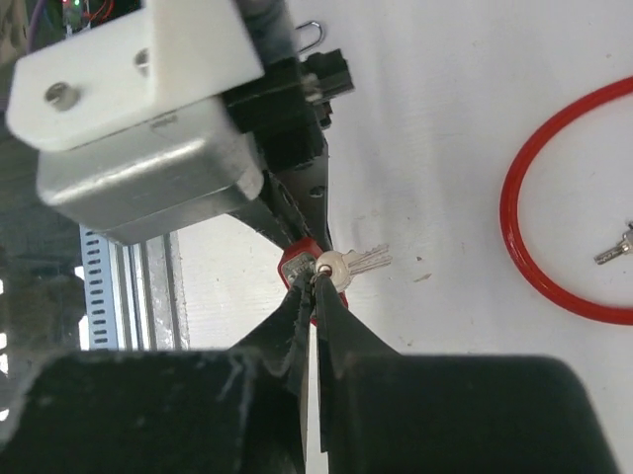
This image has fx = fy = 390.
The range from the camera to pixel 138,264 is 0.41 m.
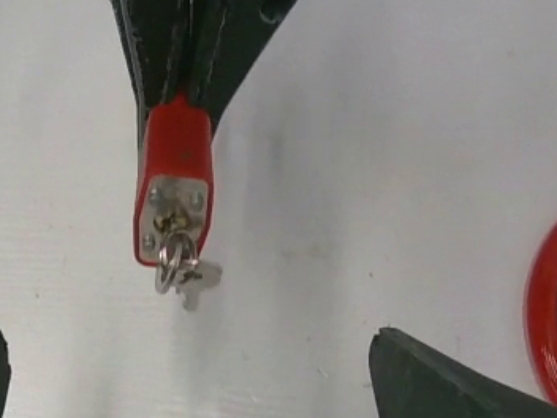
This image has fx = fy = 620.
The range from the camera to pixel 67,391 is 0.26 m.
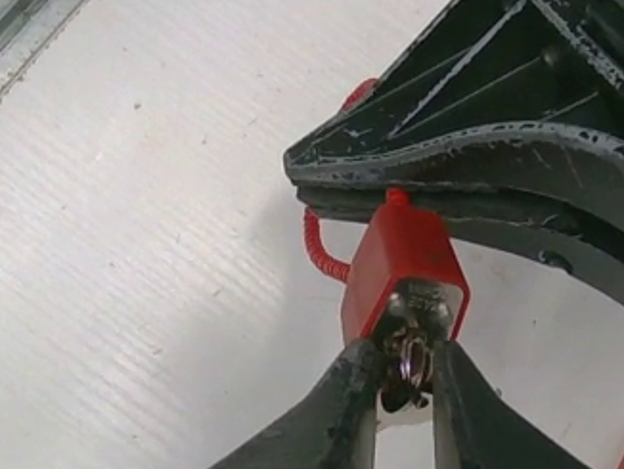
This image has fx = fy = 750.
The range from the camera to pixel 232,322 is 0.30 m.
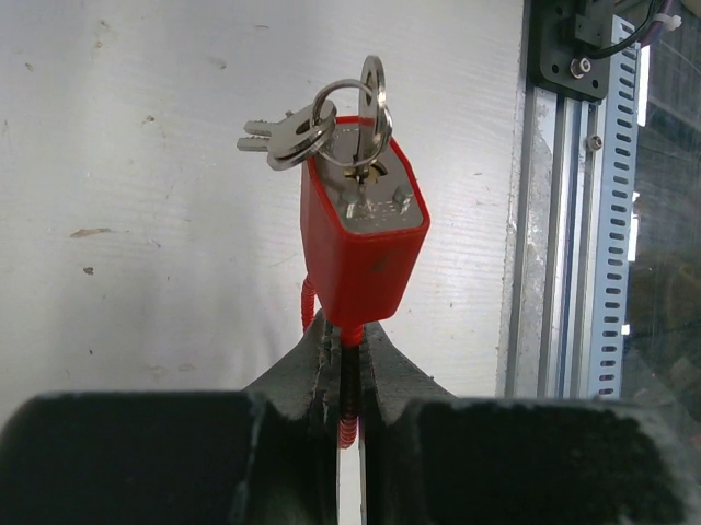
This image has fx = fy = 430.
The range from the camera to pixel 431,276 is 0.25 m.
